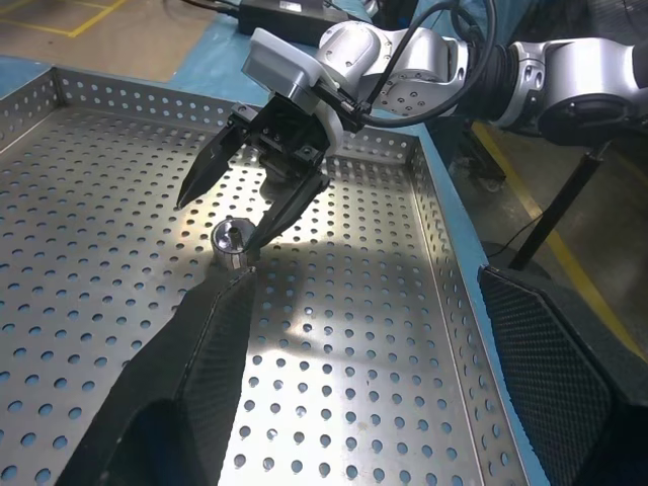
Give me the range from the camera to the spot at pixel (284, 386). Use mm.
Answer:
~231 millimeters
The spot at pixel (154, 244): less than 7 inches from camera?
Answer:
no
